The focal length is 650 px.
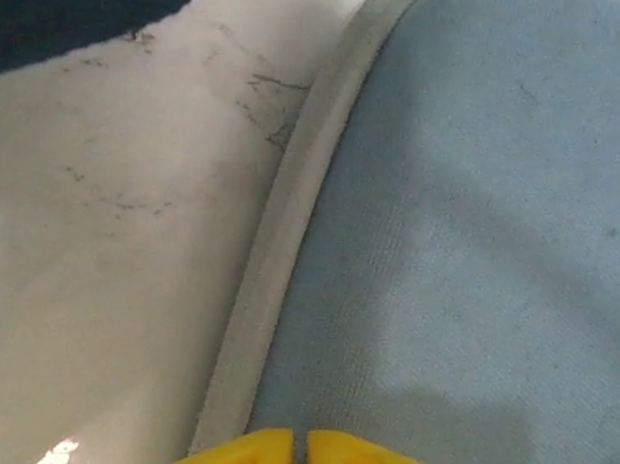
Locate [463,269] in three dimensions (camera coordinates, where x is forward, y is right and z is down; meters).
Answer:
(0.099, 0.023, 0.006)

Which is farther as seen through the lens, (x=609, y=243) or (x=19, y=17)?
(x=609, y=243)

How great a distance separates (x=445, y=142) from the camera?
0.097 meters

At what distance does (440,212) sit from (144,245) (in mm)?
46

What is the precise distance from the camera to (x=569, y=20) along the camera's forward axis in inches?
3.97

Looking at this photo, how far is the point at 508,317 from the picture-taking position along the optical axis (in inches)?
3.99

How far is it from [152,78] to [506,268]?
0.062 m

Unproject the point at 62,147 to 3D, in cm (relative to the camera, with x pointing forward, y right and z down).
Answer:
(9.1, -3.5, -1.2)

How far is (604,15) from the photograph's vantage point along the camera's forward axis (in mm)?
102

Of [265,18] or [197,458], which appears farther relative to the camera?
[265,18]

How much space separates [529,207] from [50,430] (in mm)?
80

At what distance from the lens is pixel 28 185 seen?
88 millimetres

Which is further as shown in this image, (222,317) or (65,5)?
(222,317)

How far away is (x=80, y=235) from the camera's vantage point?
94 millimetres

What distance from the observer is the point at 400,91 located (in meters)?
0.097

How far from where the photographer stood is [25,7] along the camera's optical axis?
81 mm

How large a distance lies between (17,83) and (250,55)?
39 mm

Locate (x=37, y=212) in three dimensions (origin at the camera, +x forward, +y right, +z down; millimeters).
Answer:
(89, -38, -3)

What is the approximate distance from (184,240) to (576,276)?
0.063m

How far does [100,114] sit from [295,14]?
41 millimetres

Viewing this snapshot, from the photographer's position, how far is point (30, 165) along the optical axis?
0.289 feet
